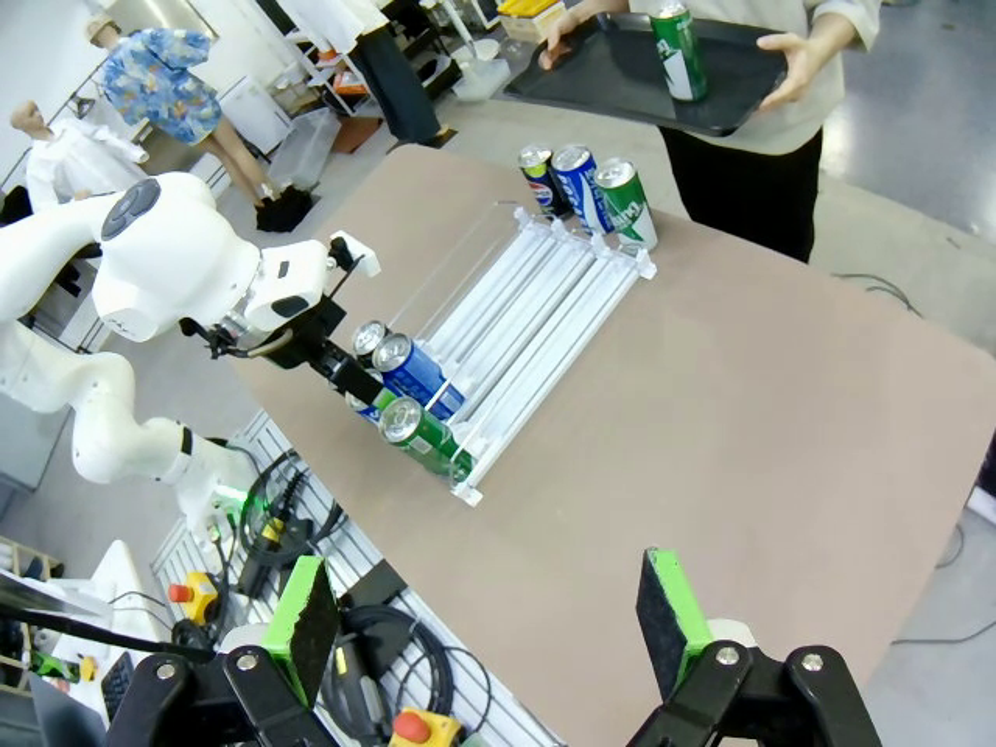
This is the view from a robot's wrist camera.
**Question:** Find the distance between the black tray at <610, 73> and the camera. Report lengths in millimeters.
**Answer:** The depth is 748 mm.

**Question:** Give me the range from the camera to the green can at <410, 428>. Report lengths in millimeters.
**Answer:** Approximately 571 mm.

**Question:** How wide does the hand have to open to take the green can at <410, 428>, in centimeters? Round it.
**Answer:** Something like 5 cm.

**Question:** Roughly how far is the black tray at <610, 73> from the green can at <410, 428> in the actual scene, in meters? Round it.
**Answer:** They're about 0.60 m apart.

